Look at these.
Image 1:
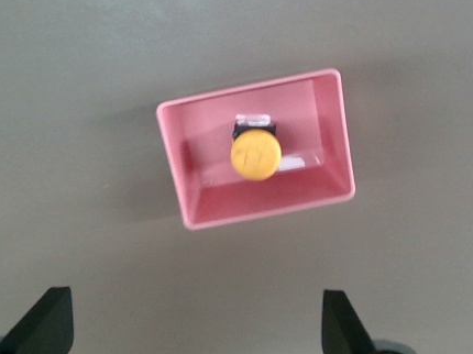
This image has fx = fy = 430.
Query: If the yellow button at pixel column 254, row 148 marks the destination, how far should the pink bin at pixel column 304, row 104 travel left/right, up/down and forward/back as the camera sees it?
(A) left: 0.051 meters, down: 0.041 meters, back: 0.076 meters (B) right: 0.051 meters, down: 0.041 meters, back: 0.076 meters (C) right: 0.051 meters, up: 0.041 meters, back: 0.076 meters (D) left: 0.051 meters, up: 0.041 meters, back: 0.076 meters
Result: A
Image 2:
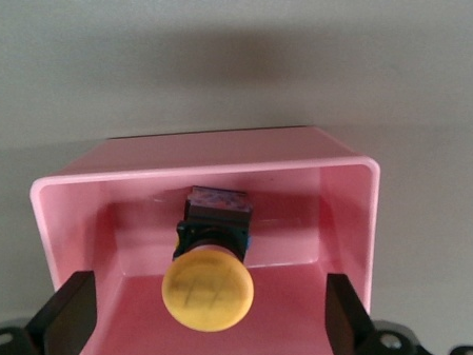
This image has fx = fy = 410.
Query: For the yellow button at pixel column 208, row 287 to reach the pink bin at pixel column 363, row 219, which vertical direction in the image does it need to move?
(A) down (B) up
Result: B
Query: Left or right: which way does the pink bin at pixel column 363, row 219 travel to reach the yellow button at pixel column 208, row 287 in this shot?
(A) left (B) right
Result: A
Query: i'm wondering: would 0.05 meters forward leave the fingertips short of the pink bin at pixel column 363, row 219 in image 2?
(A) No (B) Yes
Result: A
